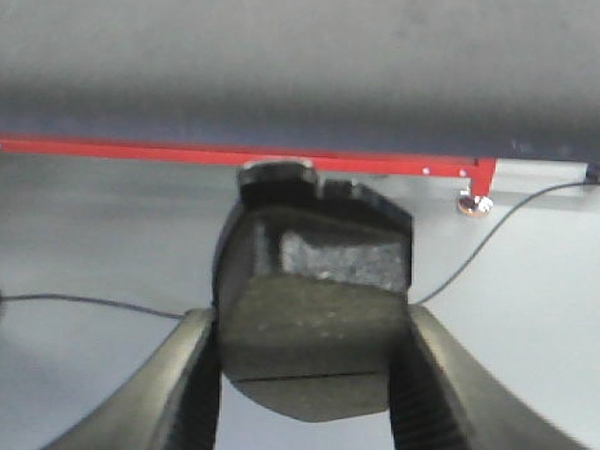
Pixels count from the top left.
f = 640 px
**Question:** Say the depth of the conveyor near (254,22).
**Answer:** Around 64.7cm.

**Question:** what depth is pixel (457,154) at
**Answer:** Around 61.7cm.

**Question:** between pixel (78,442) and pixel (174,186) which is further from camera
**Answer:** Pixel (174,186).

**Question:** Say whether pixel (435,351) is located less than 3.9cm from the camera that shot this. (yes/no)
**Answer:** No.

